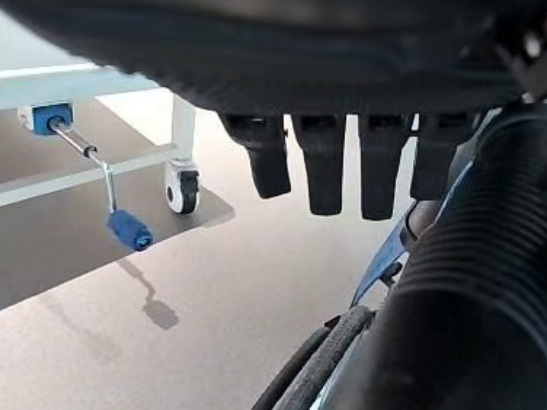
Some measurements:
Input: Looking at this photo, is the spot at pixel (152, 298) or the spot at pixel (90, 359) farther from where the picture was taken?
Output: The spot at pixel (152, 298).
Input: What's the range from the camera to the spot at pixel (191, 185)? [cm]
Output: 97.8 cm.
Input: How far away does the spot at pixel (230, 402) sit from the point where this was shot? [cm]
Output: 63.3 cm.
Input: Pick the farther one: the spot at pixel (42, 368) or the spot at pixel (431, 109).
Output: The spot at pixel (42, 368).
